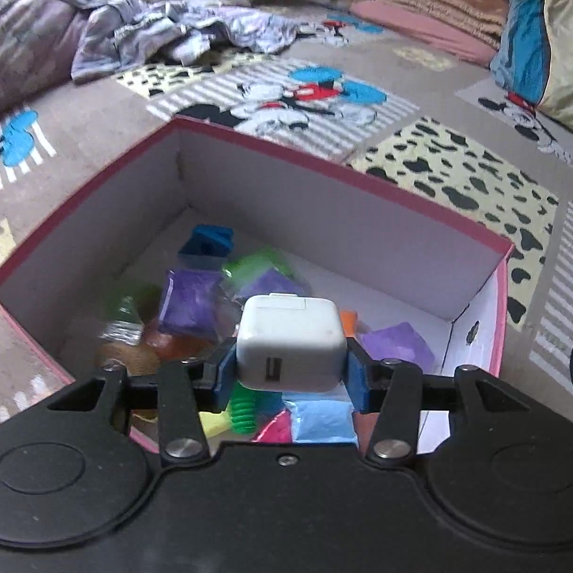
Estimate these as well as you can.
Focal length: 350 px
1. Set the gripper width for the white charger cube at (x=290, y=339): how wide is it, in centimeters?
3.7 cm
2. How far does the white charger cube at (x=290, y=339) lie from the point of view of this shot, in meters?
0.114 m
